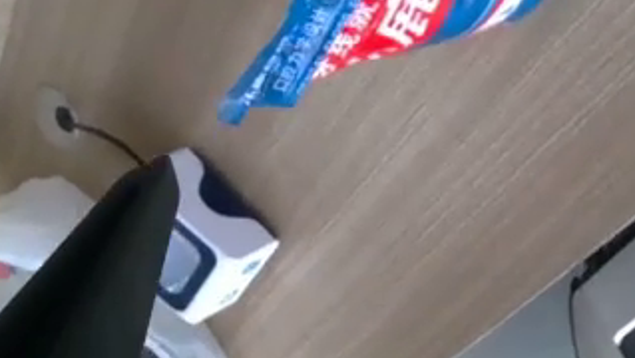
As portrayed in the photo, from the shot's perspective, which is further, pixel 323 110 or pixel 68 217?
pixel 68 217

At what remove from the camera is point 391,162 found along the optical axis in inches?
16.98

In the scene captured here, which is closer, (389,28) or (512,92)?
(389,28)

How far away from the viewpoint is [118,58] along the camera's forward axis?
0.553m

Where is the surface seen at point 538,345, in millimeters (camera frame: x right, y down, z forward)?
(419, 314, 1178)

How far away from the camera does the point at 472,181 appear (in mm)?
401

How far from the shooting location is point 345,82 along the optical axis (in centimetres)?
43.3

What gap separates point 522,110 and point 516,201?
0.188 ft

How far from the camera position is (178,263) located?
0.501m

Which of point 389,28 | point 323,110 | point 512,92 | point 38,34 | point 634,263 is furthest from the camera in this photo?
point 634,263

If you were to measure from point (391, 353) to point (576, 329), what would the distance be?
24.25 inches

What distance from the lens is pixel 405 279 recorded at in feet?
1.488

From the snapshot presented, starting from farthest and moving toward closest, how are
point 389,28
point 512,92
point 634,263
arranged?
1. point 634,263
2. point 512,92
3. point 389,28

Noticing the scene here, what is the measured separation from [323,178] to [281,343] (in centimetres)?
16.4

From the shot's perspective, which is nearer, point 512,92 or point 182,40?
point 512,92

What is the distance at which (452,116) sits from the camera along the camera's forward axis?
1.300ft

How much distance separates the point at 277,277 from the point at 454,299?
155mm

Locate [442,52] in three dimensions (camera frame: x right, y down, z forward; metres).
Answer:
(0.076, -0.076, 0.387)

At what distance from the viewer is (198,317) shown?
528 mm

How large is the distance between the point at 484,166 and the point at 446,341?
5.35 inches

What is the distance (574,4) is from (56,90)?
46.3cm

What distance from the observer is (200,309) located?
0.515 m

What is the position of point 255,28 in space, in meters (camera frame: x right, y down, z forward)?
(-0.041, -0.105, 0.461)
